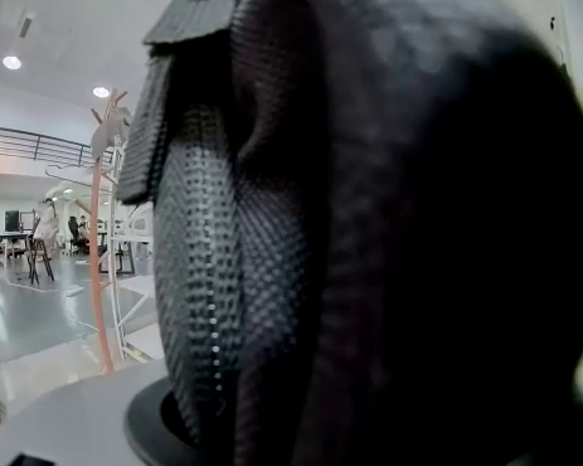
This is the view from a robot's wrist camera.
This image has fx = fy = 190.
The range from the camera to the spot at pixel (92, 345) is 74.7 cm.
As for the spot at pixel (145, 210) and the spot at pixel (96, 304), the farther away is the spot at pixel (145, 210).
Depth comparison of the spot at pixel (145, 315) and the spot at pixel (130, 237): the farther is the spot at pixel (145, 315).
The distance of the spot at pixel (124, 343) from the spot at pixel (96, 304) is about 92.0 cm.
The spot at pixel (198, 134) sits 6.3 cm from the camera.
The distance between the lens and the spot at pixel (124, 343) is 98.5 cm.
